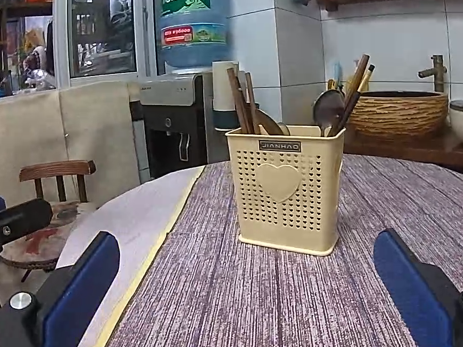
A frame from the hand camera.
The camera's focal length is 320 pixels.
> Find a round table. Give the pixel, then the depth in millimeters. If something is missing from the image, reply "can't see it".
x=297, y=326, 259mm
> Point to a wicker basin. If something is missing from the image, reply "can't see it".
x=397, y=114
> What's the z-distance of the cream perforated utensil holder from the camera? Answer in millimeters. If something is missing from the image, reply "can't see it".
379
